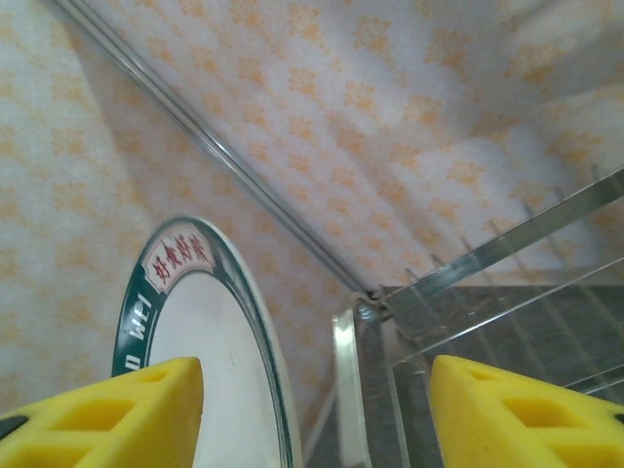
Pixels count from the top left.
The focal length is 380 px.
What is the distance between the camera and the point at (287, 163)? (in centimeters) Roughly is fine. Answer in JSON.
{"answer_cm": 76}
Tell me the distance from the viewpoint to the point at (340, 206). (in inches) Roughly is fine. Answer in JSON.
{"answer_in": 31}
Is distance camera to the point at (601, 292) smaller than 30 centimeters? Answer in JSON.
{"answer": false}
